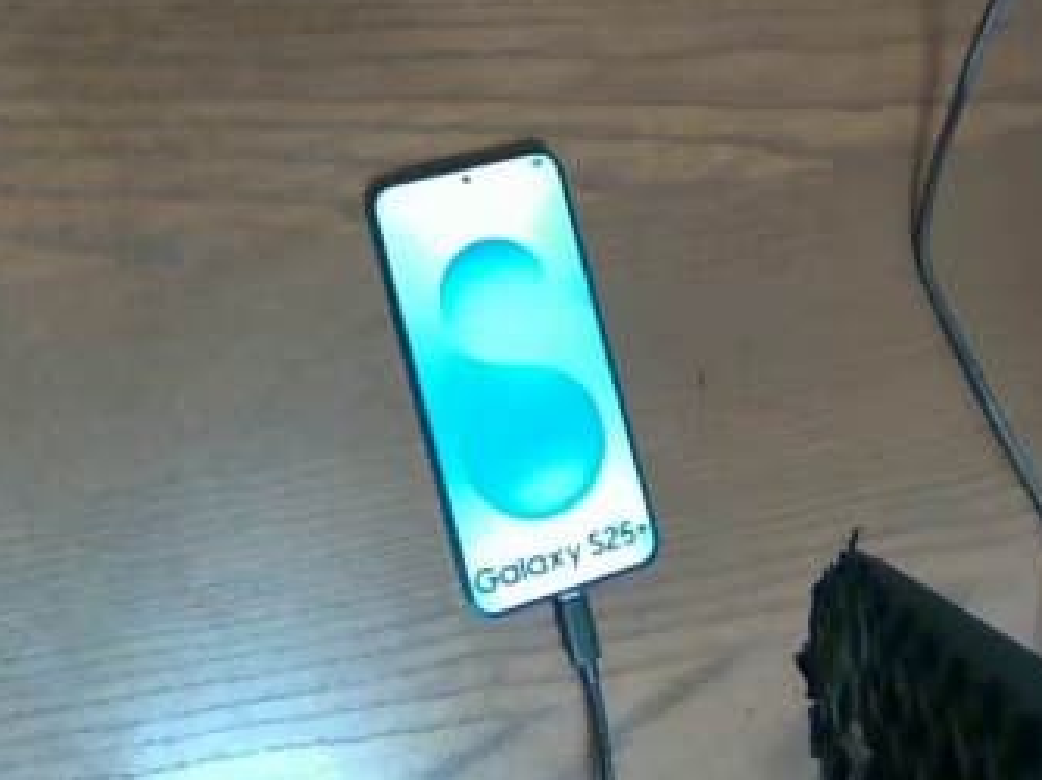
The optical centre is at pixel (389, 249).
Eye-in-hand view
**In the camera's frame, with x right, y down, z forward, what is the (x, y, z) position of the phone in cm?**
(5.6, 9.3, 36.4)

